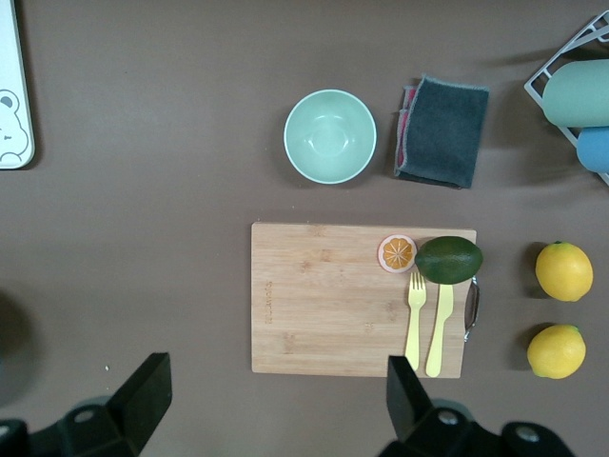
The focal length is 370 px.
[request] What's the z-distance of the cutting board at [362, 300] from the camera? In centimeters, please. Leave out the unit.
[reply] 55.9
[request] The spot at [72, 392] from the cutting board at [362, 300], distance? In centimeters, please. Leave out the unit.
[reply] 50.2
[request] i need the depth for the spot at [261, 174]
In centimeters, please. Leave out the unit.
[reply] 54.5
[request] Please tell me whether the spot at [469, 120] or the spot at [72, 392] is farther from the camera.
[reply] spot at [72, 392]
[request] Does the spot at [541, 168] sit beyond the 100cm mark from the camera? Yes or no?
[reply] no
